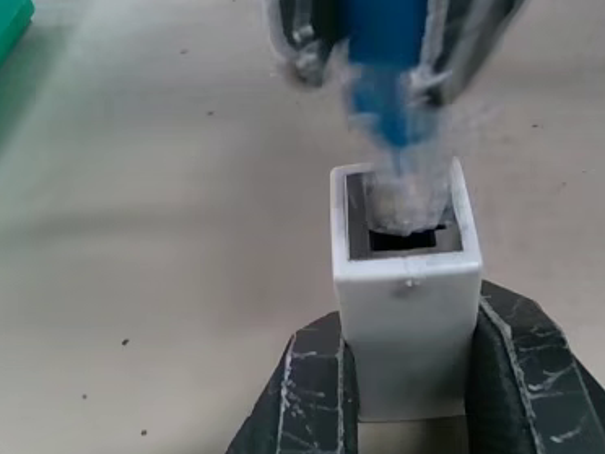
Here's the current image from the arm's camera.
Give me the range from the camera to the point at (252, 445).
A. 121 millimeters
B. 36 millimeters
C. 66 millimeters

C.

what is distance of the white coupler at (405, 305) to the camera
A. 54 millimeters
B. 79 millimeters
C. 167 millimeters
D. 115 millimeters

B.

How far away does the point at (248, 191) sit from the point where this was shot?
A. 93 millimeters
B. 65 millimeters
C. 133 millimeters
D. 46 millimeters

C.

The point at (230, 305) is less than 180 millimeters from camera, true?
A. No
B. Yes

B.

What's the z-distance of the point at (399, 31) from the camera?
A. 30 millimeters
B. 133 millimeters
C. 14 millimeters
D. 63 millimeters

D.

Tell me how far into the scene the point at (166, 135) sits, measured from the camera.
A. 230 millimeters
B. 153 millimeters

B.

